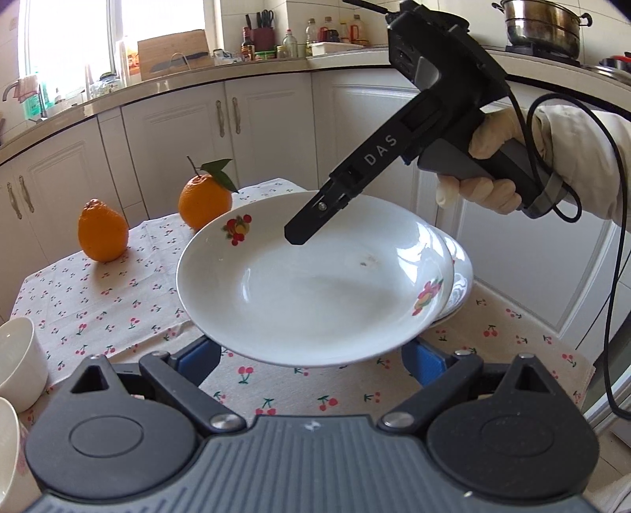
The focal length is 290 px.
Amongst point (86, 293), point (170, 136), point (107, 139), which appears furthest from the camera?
point (170, 136)

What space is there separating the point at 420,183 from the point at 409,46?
2.520 feet

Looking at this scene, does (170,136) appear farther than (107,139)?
Yes

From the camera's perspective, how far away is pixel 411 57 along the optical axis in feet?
0.532

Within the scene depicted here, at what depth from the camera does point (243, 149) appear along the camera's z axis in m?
1.068

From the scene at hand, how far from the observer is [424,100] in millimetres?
140

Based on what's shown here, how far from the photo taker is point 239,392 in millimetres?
203

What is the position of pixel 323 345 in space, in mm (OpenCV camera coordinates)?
(6, 42, 153)

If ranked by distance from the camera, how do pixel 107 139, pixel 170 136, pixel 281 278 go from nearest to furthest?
pixel 281 278 < pixel 107 139 < pixel 170 136

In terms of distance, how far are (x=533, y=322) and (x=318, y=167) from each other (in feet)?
3.943

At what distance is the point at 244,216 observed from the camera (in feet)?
0.736

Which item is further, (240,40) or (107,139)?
(240,40)

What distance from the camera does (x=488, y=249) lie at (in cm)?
74.3

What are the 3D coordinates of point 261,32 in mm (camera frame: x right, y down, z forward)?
(-264, -1202, 1149)

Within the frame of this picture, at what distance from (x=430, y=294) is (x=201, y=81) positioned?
3.341 ft

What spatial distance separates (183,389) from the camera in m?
0.072

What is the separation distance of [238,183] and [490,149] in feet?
3.552

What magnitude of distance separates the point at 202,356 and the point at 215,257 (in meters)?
0.089

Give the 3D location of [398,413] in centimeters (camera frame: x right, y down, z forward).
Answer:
(2.1, 3.6, 6.3)

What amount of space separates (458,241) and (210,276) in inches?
32.76

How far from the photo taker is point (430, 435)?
0.053 meters

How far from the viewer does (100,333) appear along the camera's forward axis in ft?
0.827

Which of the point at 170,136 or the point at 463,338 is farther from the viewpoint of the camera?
the point at 170,136
